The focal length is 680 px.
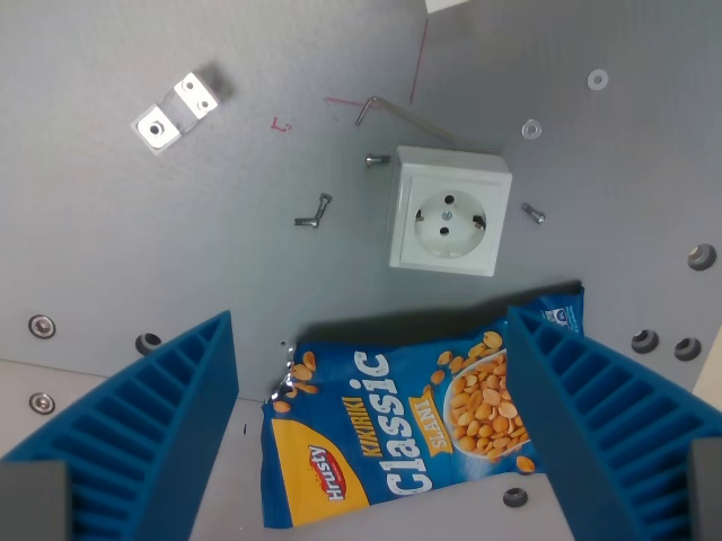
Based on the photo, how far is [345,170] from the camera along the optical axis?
352 mm

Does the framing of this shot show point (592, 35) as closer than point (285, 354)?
Yes

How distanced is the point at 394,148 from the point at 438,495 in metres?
0.221

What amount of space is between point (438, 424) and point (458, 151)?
0.149m

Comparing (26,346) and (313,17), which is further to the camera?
(26,346)

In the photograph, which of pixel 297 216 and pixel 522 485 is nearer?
pixel 297 216

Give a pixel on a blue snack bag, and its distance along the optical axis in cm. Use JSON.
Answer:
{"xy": [395, 434], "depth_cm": 38.0}

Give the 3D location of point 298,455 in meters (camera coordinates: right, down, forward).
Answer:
(-0.038, 0.101, 0.387)

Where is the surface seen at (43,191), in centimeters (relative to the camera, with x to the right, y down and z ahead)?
(-16.6, -4.5, 35.5)

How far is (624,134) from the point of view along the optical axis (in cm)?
34.5

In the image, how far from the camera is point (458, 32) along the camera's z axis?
324 millimetres

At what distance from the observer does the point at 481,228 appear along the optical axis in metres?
0.329

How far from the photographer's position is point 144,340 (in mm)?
391

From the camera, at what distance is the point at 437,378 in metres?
0.366

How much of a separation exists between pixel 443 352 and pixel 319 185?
0.357 ft

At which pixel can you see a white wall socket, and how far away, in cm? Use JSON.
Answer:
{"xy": [448, 211], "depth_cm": 33.6}

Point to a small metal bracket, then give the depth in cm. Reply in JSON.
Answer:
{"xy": [175, 111], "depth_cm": 33.0}

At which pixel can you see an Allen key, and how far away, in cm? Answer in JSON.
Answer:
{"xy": [401, 111], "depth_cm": 33.9}

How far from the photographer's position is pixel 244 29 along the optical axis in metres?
0.323

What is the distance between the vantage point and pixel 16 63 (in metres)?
0.328

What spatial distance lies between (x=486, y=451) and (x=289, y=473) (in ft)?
0.373
